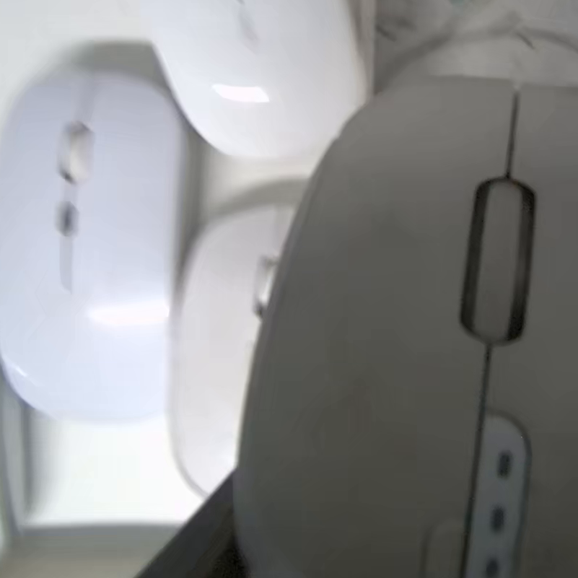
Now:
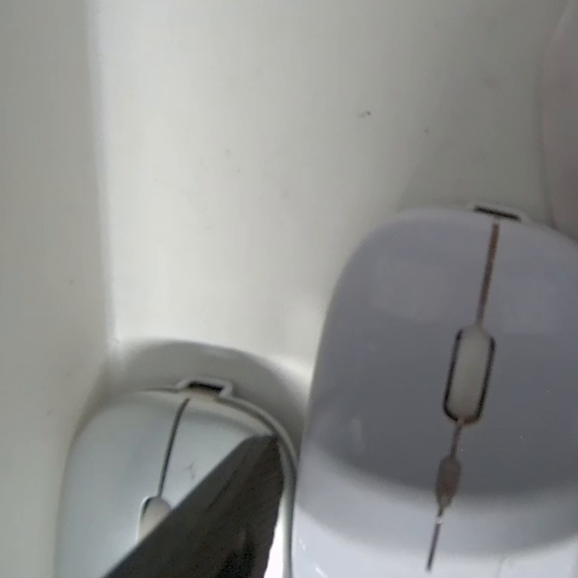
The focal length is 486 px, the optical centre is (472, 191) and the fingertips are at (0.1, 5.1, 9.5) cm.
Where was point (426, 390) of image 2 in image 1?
[48, 158]
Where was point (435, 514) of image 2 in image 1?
[61, 234]
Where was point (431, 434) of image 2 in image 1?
[54, 186]
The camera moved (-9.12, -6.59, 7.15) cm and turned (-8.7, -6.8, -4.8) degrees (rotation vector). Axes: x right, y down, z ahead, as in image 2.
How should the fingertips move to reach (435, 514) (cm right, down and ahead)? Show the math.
In image 1: (61, 234)
Lens distortion: small
Corrected for the turn = (61, 234) rotated by (8.7, 6.8, 4.8) degrees = (151, 130)
Disparity in y = 130 - 514 = -384 px
Pixels from centre = 130 - 191 = -61 px
Depth = (focal length * move down - pixels from centre * move ahead) / disparity = (486 * (-6.59) - (-61) * 7.15) / (-384) = (-3202.74 - (-436.15)) / (-384) = -2766.59 / (-384) = 7.2 cm
Right of the camera: about -0.5 cm
Down from the camera: about 4.5 cm
Offset = (right, down, depth) - fingertips = (-0.5, 4.5, 7.2) - (0.1, 5.1, 9.5) = (-0.6, -0.6, -2.3) cm
Is that point where the fingertips would close? maybe
